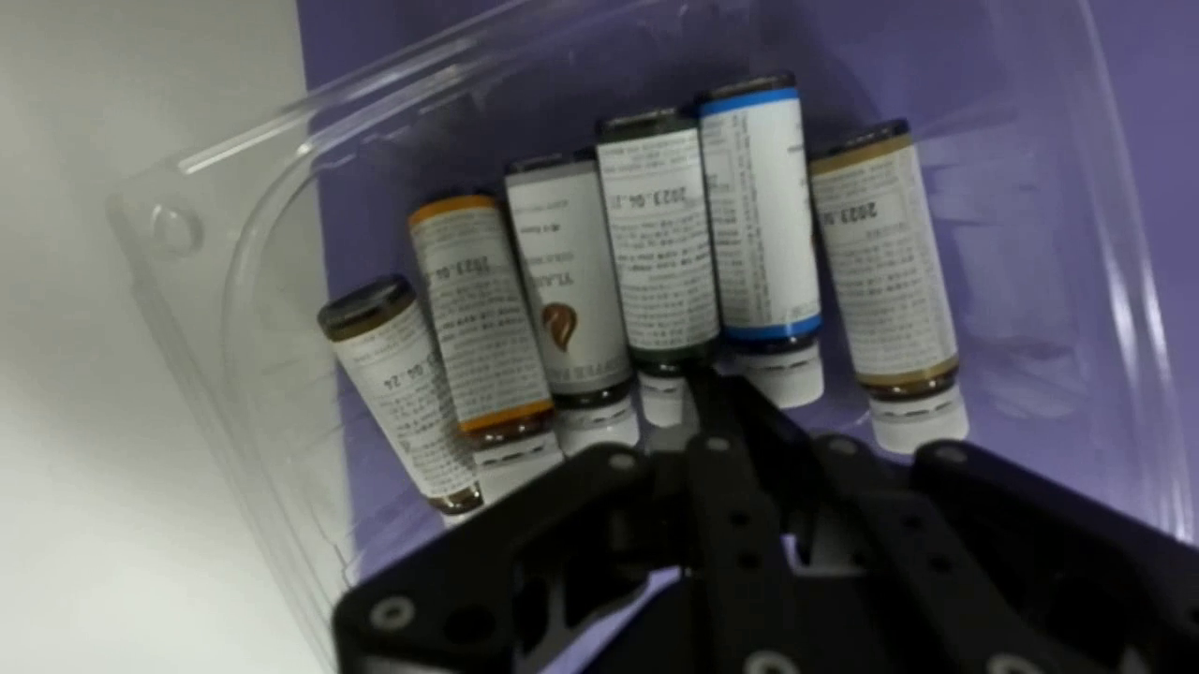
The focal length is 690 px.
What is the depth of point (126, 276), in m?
0.21
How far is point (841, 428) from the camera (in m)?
0.19
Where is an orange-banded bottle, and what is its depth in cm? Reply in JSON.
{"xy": [460, 232], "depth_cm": 16.6}
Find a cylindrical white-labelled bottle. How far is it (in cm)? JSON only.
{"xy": [867, 181], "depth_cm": 15.5}
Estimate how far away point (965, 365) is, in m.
0.18
